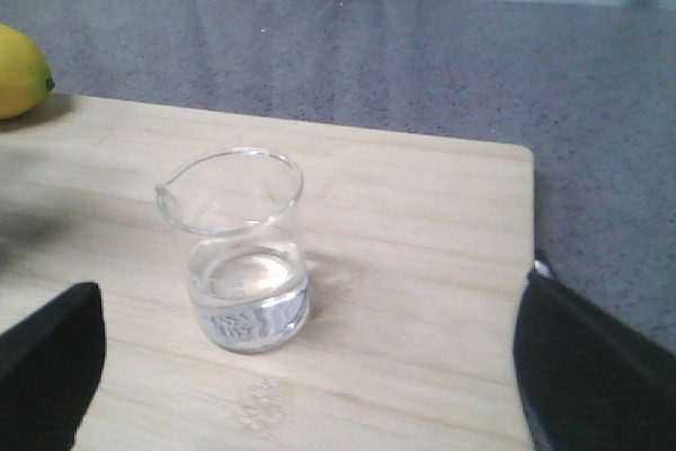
Which direction and how far sideways to align the fingertips with the lemon seen at (3, 78)?
The left/right displacement of the lemon seen at (3, 78) relative to the tool tip is 18.5 centimeters to the left.
Tell me which way, left or right, the TCP should go for the wooden cutting board seen at (419, 220).
Relative to the gripper, the wooden cutting board seen at (419, 220) is on the right.
if the hand moves 53 centimeters straight ahead, does it still fall short of the lemon seen at (3, 78)
No.
